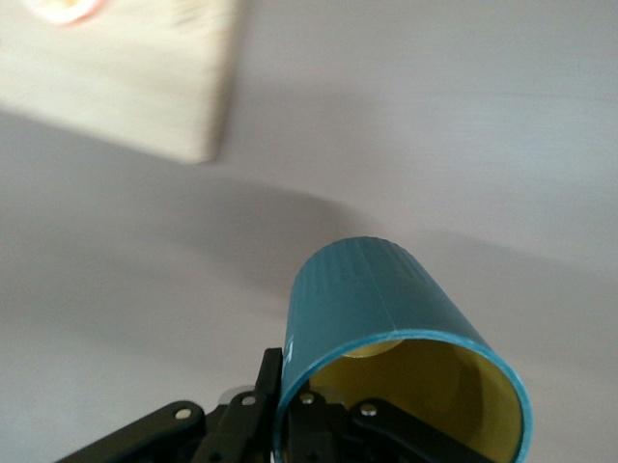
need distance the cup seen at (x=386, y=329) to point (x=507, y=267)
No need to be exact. 0.20 meters
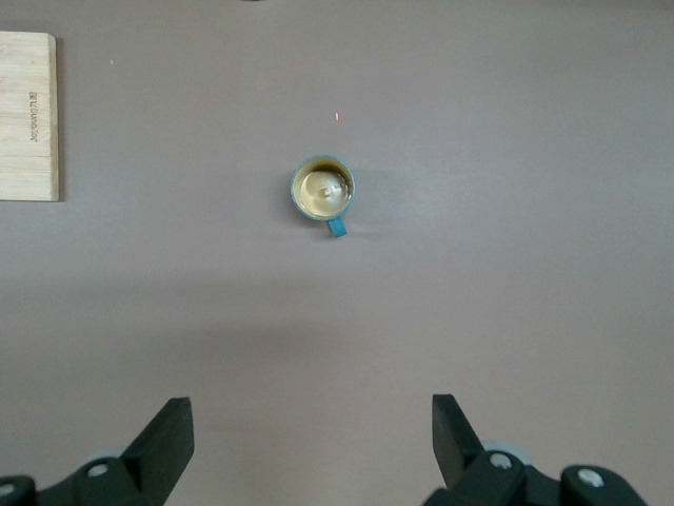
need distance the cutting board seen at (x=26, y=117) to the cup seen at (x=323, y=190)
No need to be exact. 0.44 meters
